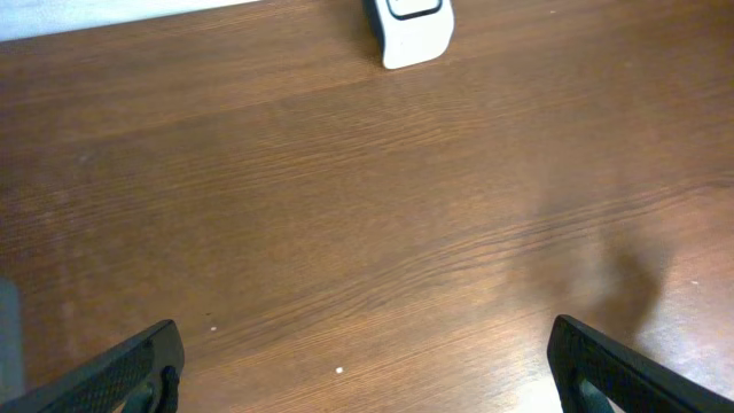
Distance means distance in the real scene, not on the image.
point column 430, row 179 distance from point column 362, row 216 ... 3.9 inches
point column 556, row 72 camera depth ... 20.9 inches
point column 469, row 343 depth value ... 16.6 inches
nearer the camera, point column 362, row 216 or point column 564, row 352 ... point column 564, row 352
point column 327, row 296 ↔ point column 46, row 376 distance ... 11.1 inches
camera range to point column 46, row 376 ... 14.1 inches
